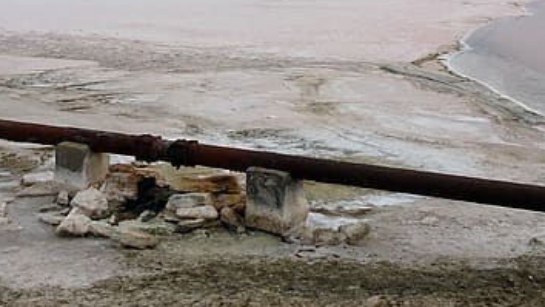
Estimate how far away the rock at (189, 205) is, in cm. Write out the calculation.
Opposite edges: (165, 210), (217, 210)
Real size ≈ 25.6 cm
Apparent size = 217 − 165 = 52 px
Focal length ≈ 940 px
Distance from the camera = focal length × real size / apparent size = 940 × 25.6 / 52 = 462.8 cm
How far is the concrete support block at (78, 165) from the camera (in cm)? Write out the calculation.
Opposite edges: (53, 168), (108, 168)
Real size ≈ 28.4 cm
Apparent size = 108 − 53 = 55 px
Distance from the camera = focal length × real size / apparent size = 940 × 28.4 / 55 = 485.4 cm
